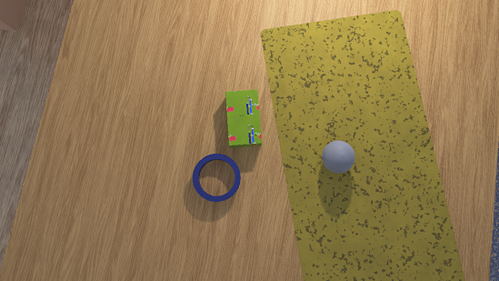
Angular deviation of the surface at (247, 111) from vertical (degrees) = 90
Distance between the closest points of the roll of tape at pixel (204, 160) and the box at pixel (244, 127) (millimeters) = 19
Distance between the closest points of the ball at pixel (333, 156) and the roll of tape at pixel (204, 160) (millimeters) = 171
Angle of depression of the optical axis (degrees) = 82
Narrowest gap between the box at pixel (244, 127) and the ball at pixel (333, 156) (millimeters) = 126
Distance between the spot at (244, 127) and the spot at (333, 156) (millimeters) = 187
